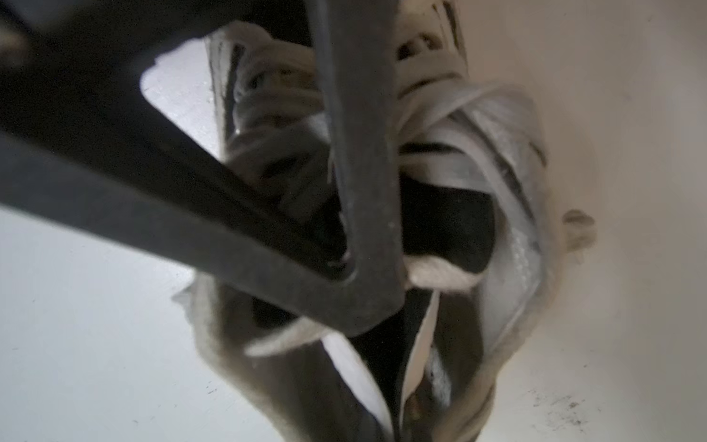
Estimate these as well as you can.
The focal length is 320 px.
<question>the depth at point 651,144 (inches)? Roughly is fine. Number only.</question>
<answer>6</answer>
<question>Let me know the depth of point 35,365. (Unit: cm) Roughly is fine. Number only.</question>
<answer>17</answer>
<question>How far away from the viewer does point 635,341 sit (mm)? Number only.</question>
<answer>169</answer>
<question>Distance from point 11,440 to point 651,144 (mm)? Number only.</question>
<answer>365</answer>
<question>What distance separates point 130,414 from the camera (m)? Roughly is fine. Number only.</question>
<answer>0.18</answer>
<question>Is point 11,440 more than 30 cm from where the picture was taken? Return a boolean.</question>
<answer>false</answer>
